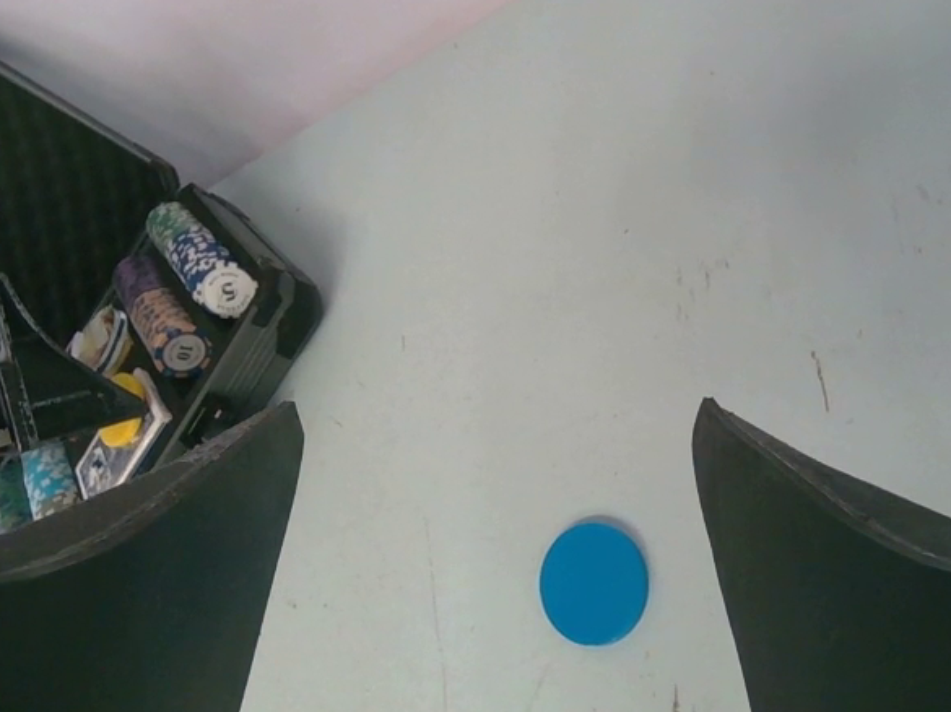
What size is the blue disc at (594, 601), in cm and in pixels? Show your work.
True size ≈ 4.9 cm
Edge pixels: (594, 522), (594, 644)
Size in the image = 644 − 522 = 122 px
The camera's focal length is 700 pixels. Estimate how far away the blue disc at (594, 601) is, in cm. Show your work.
Distance = focal length × true size ÷ size in the image = 700 × 4.9 ÷ 122 = 28.1 cm
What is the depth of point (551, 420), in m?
0.342
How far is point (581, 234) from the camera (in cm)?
37.1
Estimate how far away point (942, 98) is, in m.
0.281
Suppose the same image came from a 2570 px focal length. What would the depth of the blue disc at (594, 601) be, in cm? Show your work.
Distance = focal length × true size ÷ size in the image = 2570 × 4.9 ÷ 122 = 103.2 cm
